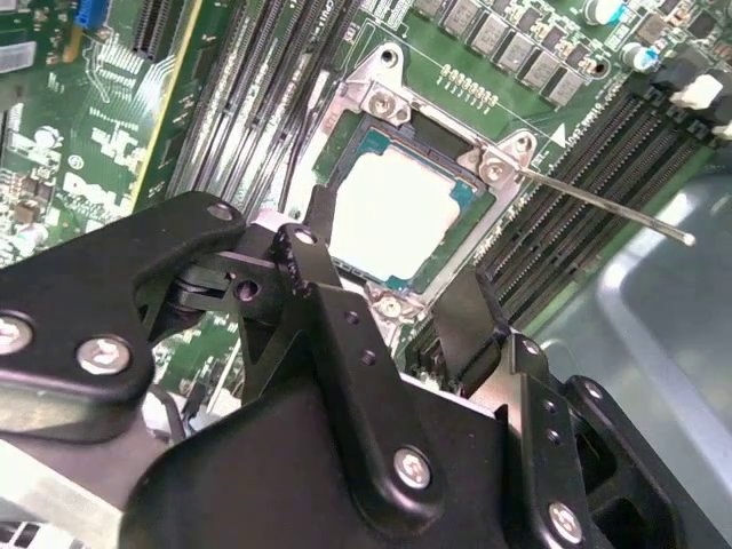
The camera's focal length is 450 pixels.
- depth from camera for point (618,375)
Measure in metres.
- 0.163 m
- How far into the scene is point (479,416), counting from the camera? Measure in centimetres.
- 8.9 cm
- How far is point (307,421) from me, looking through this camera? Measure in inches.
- 2.7 in
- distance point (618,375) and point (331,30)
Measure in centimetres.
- 15.5 cm
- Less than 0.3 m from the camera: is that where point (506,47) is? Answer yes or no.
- Yes
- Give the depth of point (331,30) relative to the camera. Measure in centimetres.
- 14.3 cm
